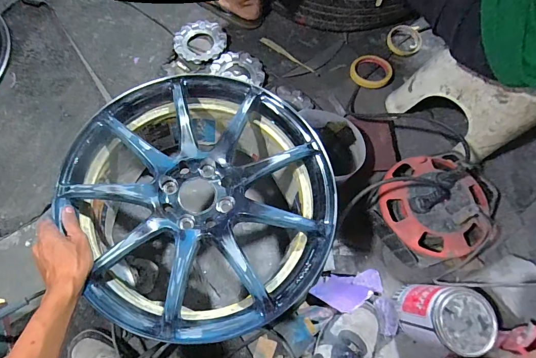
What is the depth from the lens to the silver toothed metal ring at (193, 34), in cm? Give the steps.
Edges: (173, 42), (227, 42)
True size parallel to the image plane ≈ 14.0 cm
Size in the image = 227 − 173 = 54 px
Focal length ≈ 330 px
Depth = focal length × true size ÷ size in the image = 330 × 14.0 ÷ 54 = 85.6 cm
